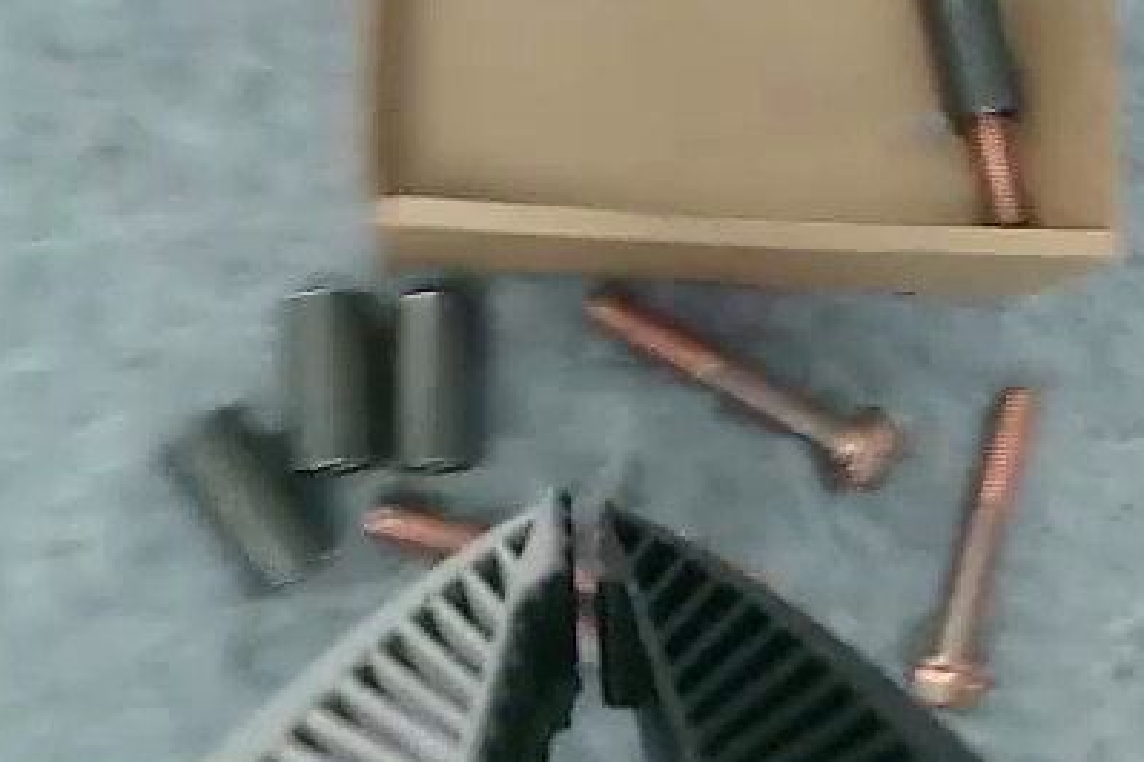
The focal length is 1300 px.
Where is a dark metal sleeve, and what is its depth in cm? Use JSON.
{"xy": [970, 55], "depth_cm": 28.1}
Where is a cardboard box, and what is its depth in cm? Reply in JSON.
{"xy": [646, 41], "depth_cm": 27.6}
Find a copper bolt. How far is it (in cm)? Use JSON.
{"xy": [953, 680], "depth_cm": 26.3}
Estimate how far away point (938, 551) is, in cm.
27.5
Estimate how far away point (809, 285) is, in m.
0.271
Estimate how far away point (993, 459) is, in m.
0.275
